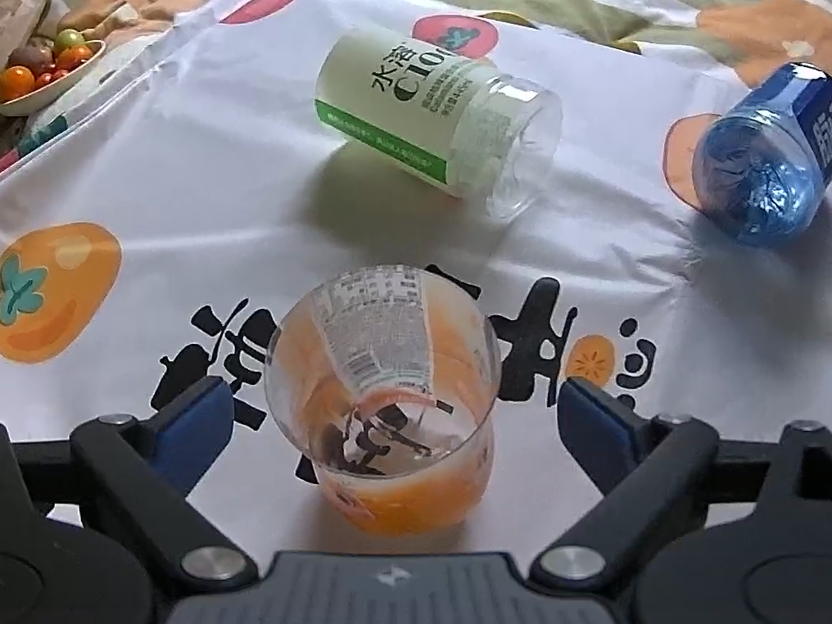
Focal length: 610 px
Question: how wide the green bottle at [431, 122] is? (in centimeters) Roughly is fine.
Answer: 6 centimeters.

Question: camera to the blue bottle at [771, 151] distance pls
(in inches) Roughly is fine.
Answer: 9 inches.

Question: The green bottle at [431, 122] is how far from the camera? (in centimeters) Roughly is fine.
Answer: 26 centimeters.

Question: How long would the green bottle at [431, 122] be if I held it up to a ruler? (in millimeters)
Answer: 120 millimeters.

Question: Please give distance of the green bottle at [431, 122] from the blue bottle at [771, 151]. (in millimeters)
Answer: 152 millimeters.

